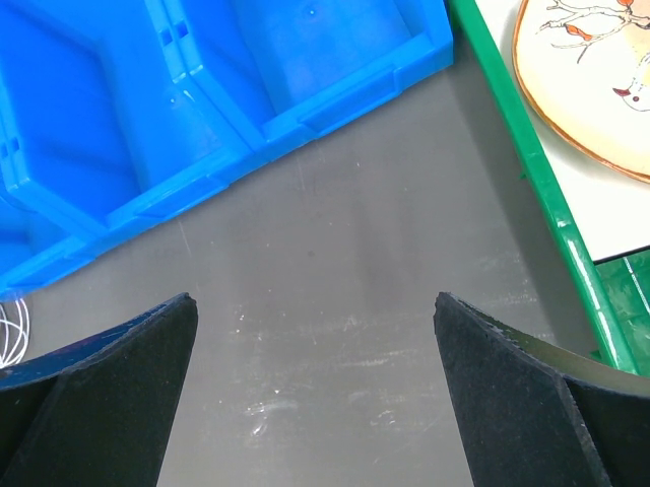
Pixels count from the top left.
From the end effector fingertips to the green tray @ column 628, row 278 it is 22.8 centimetres.
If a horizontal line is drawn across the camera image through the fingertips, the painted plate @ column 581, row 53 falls above it.
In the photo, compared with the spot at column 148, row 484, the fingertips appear higher.
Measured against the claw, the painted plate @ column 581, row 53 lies right.
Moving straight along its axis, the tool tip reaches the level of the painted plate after 17.6 centimetres.
